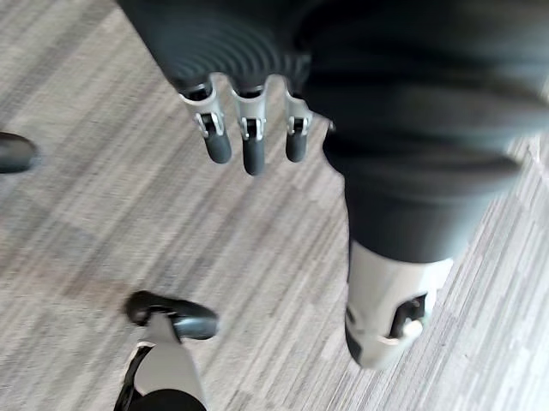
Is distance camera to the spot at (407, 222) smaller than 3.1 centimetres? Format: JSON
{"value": false}

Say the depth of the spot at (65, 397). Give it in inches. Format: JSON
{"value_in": 19.5}

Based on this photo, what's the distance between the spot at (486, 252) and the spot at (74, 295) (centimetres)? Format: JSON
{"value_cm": 139.8}

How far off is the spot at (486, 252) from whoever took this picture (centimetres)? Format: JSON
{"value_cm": 109.9}

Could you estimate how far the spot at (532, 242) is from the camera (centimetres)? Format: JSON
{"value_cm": 128.7}

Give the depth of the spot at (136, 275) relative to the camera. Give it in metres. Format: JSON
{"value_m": 0.539}

